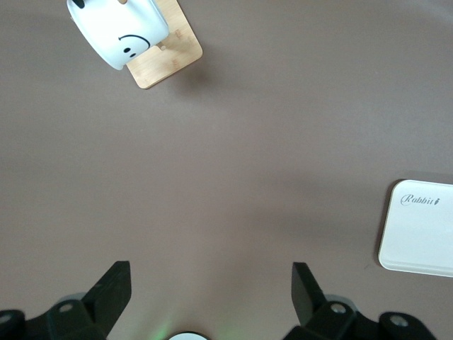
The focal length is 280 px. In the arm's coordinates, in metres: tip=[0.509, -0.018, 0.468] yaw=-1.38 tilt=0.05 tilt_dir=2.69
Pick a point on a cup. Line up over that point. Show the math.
Cup: at (121, 32)
Spot straight below the gripper: (230, 174)
Offset right in the picture: about -0.112 m
Offset up in the picture: about 0.204 m
Picture right, in the arm's axes = (cos(yaw), sin(yaw)) = (cos(-1.38), sin(-1.38)) = (0.190, -0.982)
Picture up, in the arm's axes = (-sin(yaw), cos(yaw)) = (0.982, 0.190)
Move = offset right * picture right + offset up * picture up = -0.112 * (0.190, -0.982) + 0.204 * (0.982, 0.190) = (0.179, 0.149) m
New position = tip + move = (0.509, -0.018) + (0.179, 0.149) = (0.688, 0.131) m
Distance to move = sqrt(0.179^2 + 0.149^2) = 0.233 m
Lined up before moving (within 0.02 m)? 0.233 >= 0.02, so no
